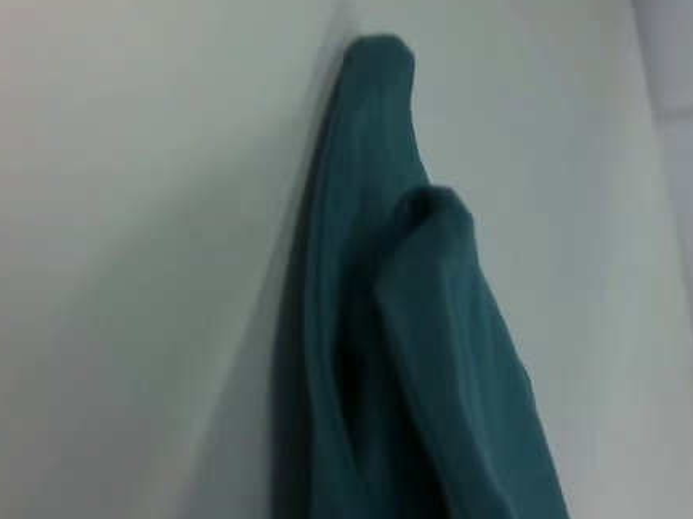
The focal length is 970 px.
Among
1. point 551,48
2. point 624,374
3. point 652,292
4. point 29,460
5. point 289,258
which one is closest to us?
point 29,460

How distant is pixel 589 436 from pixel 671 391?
394 mm

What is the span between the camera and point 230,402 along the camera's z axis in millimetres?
210

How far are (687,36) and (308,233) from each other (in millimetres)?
785

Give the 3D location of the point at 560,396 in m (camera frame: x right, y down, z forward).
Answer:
(0.110, 0.071, 0.513)

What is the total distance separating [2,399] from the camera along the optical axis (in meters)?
0.148

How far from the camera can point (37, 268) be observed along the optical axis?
0.520 feet

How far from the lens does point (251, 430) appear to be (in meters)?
0.217

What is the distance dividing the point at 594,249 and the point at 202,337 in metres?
0.481

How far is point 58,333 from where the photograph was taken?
0.531 ft

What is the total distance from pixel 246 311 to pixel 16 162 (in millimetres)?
77

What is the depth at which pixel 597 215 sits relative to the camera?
671 mm

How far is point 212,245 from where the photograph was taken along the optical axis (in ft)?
0.695

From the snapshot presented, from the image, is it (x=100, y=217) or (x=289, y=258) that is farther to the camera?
(x=289, y=258)

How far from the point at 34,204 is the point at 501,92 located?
1.100ft

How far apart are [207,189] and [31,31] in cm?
5.8

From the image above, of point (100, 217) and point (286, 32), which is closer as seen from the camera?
point (100, 217)

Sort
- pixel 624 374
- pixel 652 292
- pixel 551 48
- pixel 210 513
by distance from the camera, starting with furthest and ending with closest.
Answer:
pixel 652 292 → pixel 624 374 → pixel 551 48 → pixel 210 513

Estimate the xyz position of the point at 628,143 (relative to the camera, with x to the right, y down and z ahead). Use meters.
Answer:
(0.231, -0.095, 0.833)

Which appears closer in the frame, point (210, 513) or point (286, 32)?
point (210, 513)

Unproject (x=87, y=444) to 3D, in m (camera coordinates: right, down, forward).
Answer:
(-0.045, 0.032, 0.165)

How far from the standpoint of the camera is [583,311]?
0.590m

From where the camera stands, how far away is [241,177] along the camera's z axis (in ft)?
0.745
